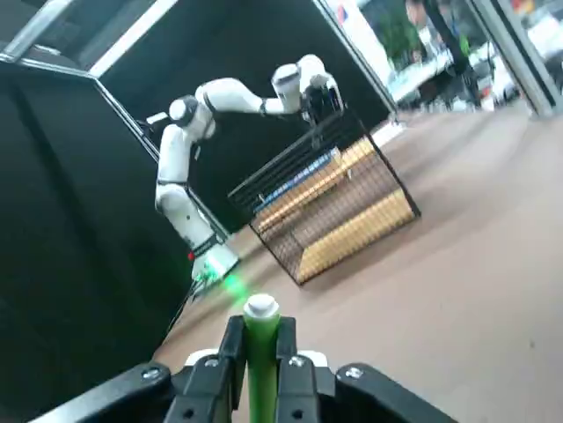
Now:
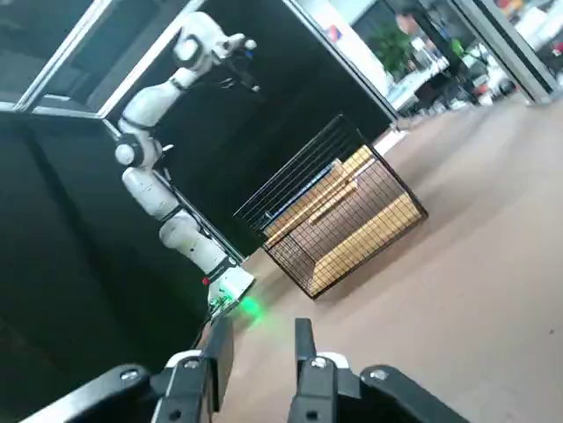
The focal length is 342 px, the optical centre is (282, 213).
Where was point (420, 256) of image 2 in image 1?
[411, 256]
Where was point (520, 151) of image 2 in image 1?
[518, 161]
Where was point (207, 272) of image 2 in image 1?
[193, 247]
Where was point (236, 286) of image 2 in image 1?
[221, 264]
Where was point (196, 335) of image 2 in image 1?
[178, 308]
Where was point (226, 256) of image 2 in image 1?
[214, 232]
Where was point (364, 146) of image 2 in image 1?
[365, 139]
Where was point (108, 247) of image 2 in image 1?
[94, 213]
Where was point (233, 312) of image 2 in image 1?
[216, 289]
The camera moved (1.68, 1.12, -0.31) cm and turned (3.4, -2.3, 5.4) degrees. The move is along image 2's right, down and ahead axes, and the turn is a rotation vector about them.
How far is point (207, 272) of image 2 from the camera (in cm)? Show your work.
Match in image 1: (193, 247)
Lens distortion: small
With the camera's turn undone = (193, 247) rotated by (-3.4, 2.3, -5.4) degrees = (211, 275)
Shift in x = 211 - 207 = 4 px, too small to triangulate
Depth by eye ≈ 130.5 cm
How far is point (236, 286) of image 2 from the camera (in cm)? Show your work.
Match in image 1: (221, 264)
Lens distortion: small
With the camera's turn undone = (221, 264) rotated by (-3.4, 2.3, -5.4) degrees = (240, 289)
Shift in x = 240 - 236 = 4 px, too small to triangulate
Depth by eye ≈ 129.3 cm
